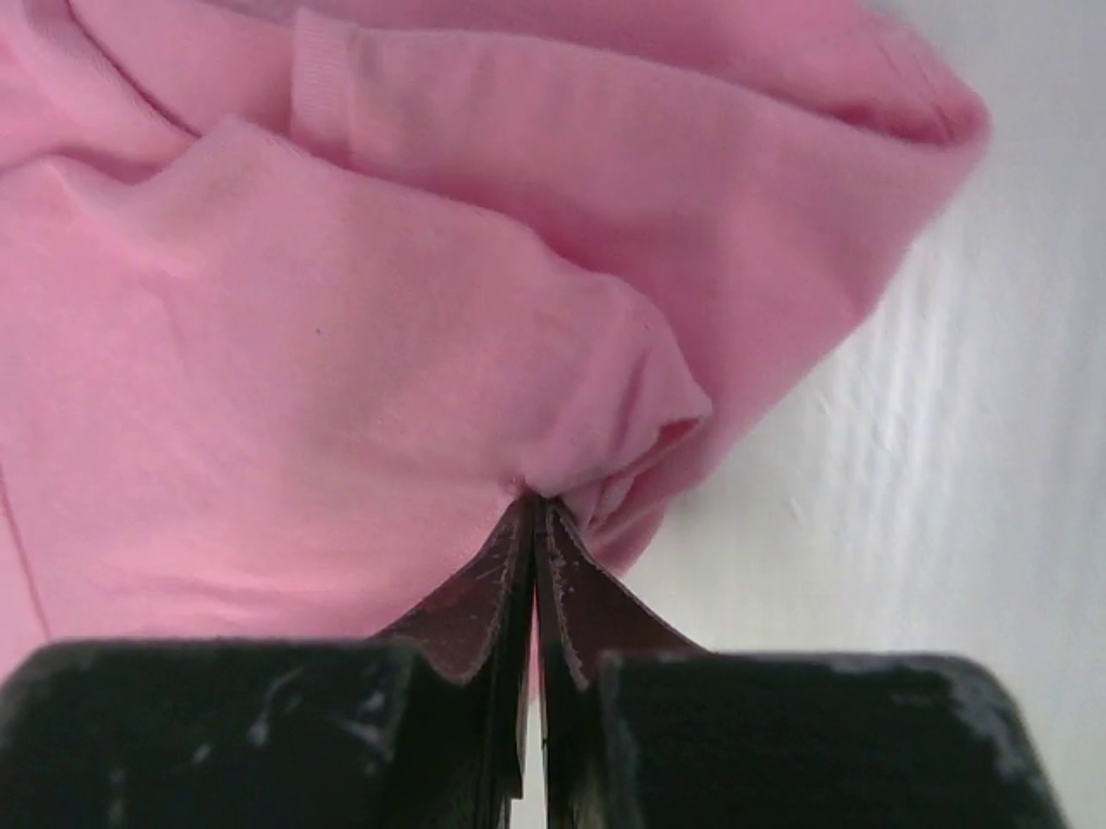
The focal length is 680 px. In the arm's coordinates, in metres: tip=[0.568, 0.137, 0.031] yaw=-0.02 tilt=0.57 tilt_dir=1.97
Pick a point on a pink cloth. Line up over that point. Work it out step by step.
Pink cloth: pixel (363, 268)
Spot straight below the gripper: (535, 512)
Error right in the image: about -0.032 m
Error up in the image: about 0.052 m
Image right, in the arm's axes = (cos(yaw), sin(yaw)) = (cos(-0.02), sin(-0.02)) = (1.000, -0.020)
Image up, in the arm's axes = (-sin(yaw), cos(yaw)) = (0.020, 1.000)
Move = error right * image right + error up * image up = -0.032 * (1.000, -0.020) + 0.052 * (0.020, 1.000) = (-0.031, 0.053) m
New position = tip + move = (0.568, 0.137) + (-0.031, 0.053) = (0.537, 0.190) m
Distance to move = sqrt((-0.031)^2 + 0.053^2) = 0.061 m
Lined up to begin with (within 0.02 m)? 0.061 >= 0.02, so no
